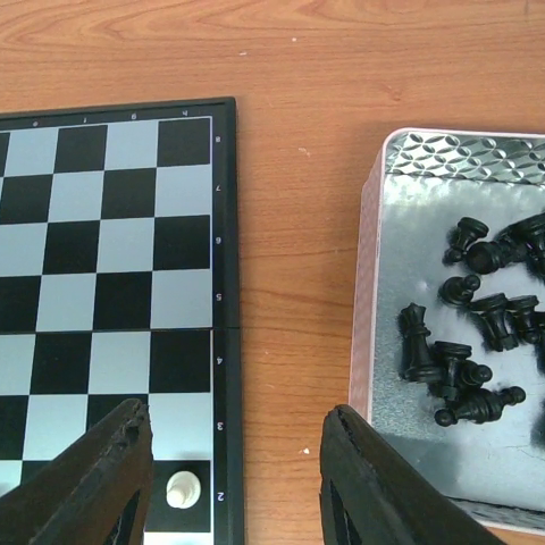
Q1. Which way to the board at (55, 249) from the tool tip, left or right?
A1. left

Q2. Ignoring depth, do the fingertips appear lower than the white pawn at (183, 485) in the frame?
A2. no

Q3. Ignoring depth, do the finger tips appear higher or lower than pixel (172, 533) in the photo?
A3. higher

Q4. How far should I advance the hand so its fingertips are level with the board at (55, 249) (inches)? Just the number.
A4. 6.2

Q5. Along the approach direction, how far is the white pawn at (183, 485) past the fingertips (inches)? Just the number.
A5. 2.6

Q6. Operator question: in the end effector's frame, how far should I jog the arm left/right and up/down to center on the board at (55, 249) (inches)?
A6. 4.2 to the left, 1.3 down

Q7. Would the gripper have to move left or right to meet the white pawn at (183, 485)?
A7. left

